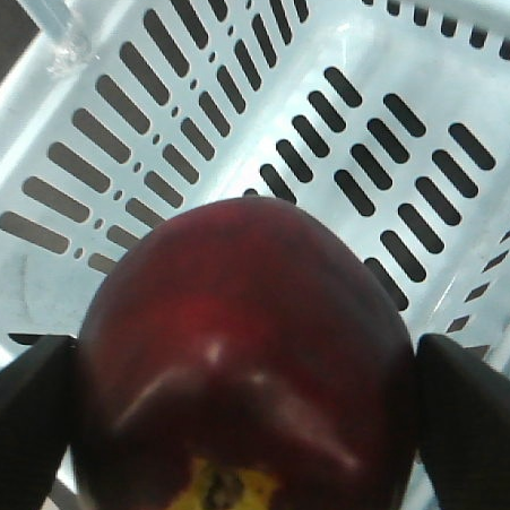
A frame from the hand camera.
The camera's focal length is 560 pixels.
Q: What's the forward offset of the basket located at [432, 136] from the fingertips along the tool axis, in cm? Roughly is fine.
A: About 21 cm
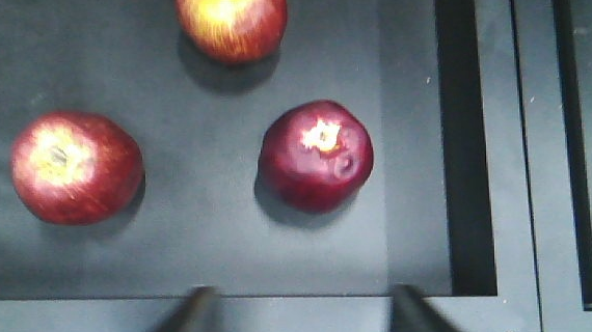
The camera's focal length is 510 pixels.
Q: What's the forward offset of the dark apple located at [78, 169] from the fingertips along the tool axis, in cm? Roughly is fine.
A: About 18 cm
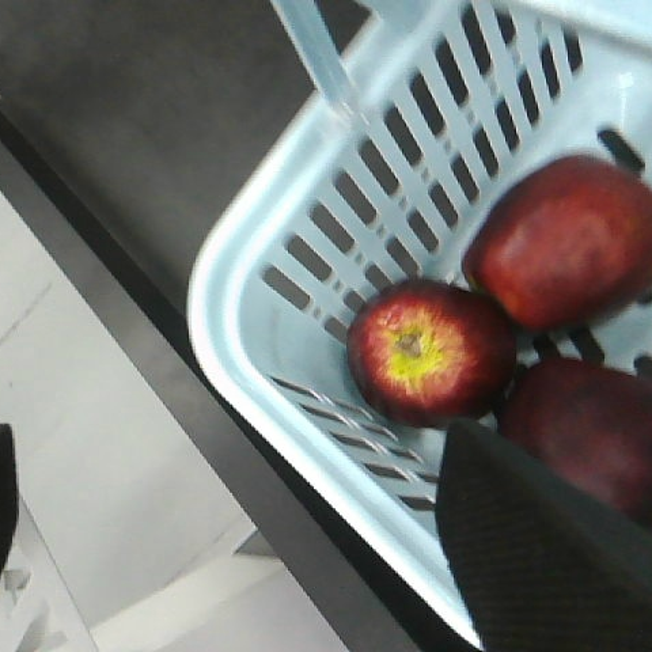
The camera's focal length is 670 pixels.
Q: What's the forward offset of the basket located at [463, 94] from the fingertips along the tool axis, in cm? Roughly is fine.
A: About 21 cm
